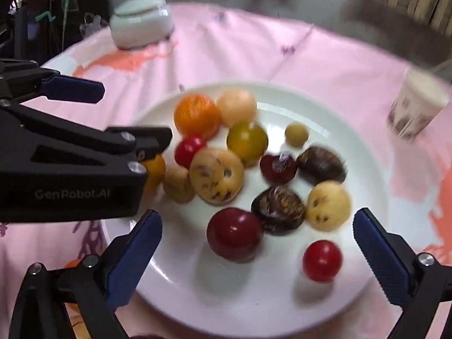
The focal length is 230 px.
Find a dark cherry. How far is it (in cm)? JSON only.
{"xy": [279, 168], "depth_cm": 20.1}
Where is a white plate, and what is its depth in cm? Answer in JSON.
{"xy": [265, 298], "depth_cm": 14.2}
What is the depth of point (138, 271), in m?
0.079
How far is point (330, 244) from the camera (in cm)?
14.8
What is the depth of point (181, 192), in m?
0.177
